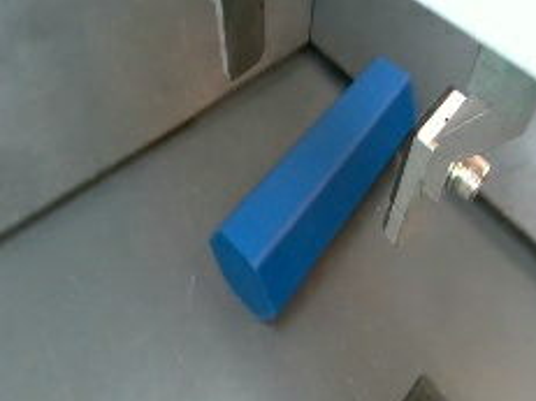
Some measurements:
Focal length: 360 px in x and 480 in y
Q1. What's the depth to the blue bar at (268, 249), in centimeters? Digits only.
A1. 17.7

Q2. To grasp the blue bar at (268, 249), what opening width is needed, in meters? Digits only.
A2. 0.046

